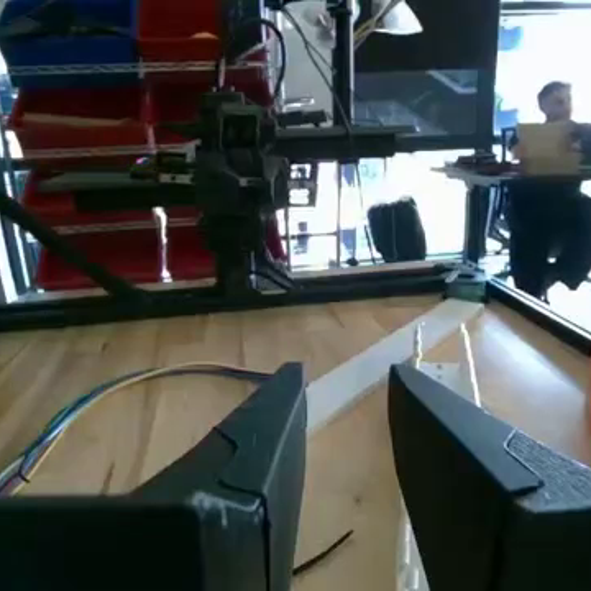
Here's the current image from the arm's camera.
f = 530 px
jaw tips to the white strip located at (345, 384) forward along the gripper's pointing direction:
34cm
